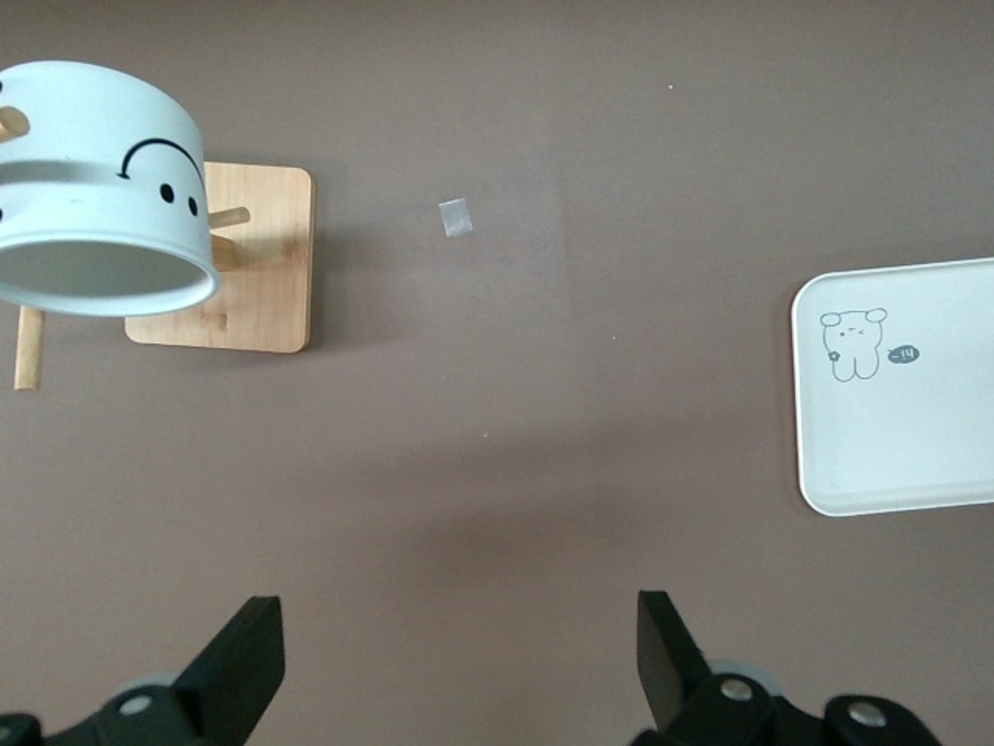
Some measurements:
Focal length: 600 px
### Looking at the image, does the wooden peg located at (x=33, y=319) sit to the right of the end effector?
No

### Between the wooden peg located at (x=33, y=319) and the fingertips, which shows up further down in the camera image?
The fingertips

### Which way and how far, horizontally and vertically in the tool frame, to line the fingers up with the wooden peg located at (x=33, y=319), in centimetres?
Left: 22.8 cm / up: 8.0 cm

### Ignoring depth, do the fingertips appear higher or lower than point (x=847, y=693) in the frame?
Higher

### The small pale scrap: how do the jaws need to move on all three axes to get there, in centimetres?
Left: 3.2 cm / up: 17.8 cm / forward: 38.0 cm

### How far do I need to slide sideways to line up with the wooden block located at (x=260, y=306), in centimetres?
Left: 20.2 cm

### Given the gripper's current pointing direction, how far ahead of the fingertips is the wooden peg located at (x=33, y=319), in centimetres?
14.5 cm

